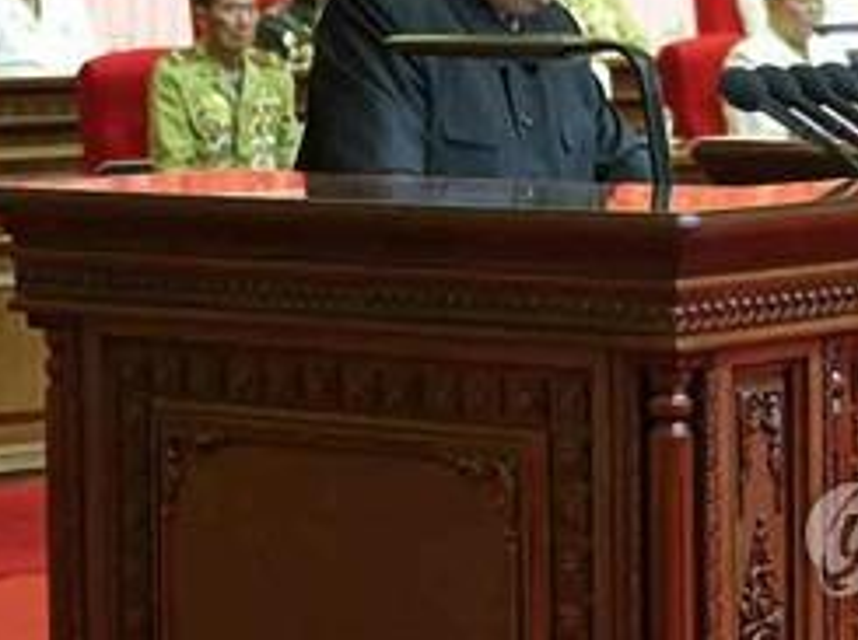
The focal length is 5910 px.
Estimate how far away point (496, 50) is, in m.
5.553
